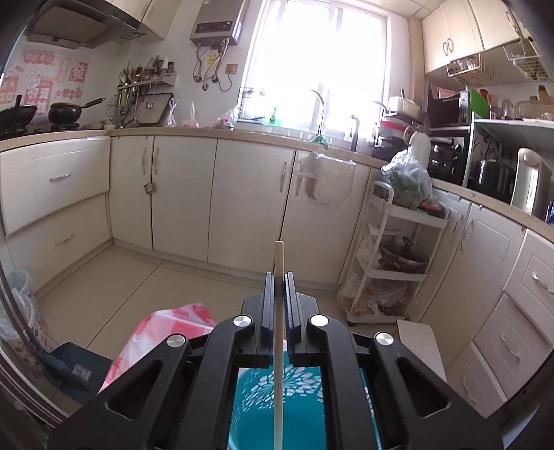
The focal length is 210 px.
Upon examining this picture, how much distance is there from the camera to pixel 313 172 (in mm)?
838

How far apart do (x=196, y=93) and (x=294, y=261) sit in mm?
1361

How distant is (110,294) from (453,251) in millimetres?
1602

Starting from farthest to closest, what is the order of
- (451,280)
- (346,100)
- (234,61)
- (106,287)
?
(346,100) > (234,61) > (106,287) > (451,280)

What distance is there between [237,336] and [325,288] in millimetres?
1163

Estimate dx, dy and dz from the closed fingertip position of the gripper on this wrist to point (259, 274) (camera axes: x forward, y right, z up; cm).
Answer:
(101.2, -8.6, -23.4)

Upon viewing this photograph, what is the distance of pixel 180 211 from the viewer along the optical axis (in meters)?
1.04

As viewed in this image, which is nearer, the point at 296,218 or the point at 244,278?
the point at 296,218

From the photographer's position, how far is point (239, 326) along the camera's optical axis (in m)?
0.07

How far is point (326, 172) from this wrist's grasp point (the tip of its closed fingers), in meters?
0.74

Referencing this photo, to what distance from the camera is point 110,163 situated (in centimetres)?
94.8

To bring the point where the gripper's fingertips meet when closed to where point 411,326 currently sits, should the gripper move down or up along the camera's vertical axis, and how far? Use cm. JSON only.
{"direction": "down", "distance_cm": 32.9}

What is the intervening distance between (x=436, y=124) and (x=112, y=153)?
6.731 ft

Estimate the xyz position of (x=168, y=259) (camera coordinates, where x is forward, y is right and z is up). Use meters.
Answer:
(1.153, -0.642, -0.204)

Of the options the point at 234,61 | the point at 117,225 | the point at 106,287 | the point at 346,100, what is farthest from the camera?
the point at 346,100

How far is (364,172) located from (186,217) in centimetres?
91.6

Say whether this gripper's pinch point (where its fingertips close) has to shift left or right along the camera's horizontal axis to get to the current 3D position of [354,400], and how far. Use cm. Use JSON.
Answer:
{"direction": "right", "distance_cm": 2.1}

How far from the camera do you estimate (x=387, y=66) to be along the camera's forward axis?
1178mm

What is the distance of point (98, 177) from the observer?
879 mm

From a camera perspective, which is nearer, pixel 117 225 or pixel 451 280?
pixel 451 280

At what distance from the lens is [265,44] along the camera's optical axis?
3.995ft

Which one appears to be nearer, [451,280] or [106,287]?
[451,280]

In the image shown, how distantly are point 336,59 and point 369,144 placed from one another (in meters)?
0.74

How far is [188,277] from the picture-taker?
3.553 feet

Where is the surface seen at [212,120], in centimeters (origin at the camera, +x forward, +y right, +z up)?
(132.6, -43.9, 73.5)

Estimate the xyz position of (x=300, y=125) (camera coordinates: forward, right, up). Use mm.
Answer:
(1424, 178, 721)

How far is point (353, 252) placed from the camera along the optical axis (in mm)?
1051
